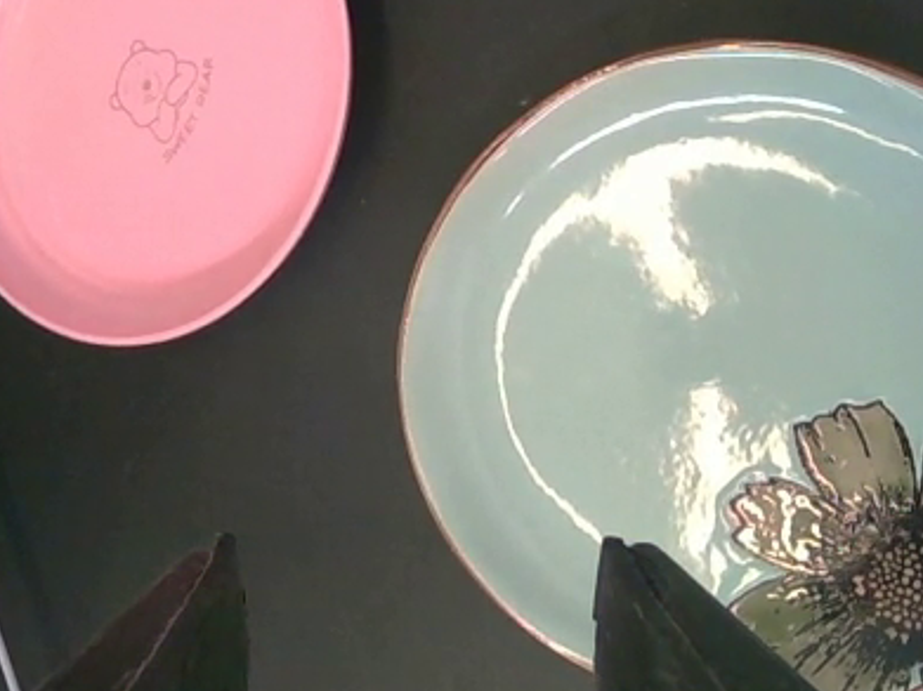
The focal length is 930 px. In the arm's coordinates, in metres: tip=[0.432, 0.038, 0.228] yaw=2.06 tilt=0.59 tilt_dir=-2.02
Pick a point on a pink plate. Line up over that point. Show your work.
Pink plate: pixel (138, 67)
Where the gripper would land: (664, 385)
Gap right in the picture ~ -0.205 m
Gap up in the picture ~ 0.120 m
Picture right, in the arm's axes = (cos(yaw), sin(yaw)) = (cos(2.06), sin(2.06)) = (-0.470, 0.883)
Picture up, in the arm's axes = (-sin(yaw), cos(yaw)) = (-0.883, -0.470)
Move = gap right * picture right + gap up * picture up = -0.205 * (-0.470, 0.883) + 0.120 * (-0.883, -0.470) = (-0.010, -0.237) m
Goal = tip + move = (0.432, 0.038) + (-0.010, -0.237) = (0.422, -0.199) m
Distance to move = sqrt((-0.010)**2 + (-0.237)**2) = 0.237 m
Already lined up (within 0.02 m)? 0.237 >= 0.02, so no
